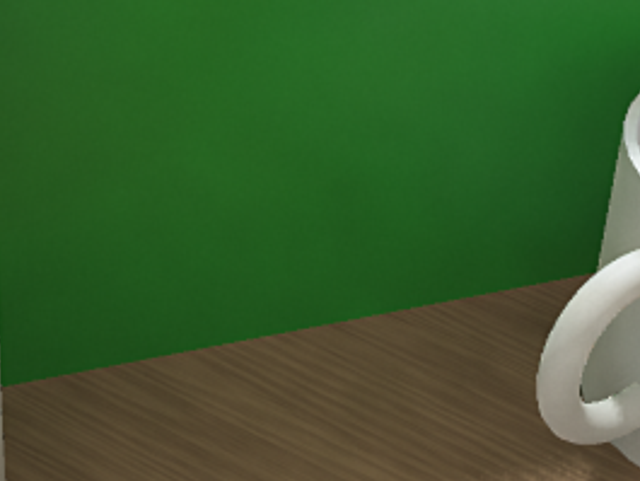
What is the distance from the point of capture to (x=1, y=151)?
44.4 centimetres

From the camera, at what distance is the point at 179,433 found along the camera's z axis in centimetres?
47.4

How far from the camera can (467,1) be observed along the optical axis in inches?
18.36

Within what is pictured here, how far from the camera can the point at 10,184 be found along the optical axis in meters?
0.45

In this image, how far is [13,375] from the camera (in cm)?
48.3

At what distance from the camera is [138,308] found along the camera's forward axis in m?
0.48

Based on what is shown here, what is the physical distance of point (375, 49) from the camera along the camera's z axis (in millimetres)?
465

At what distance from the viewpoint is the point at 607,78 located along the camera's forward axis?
497 mm
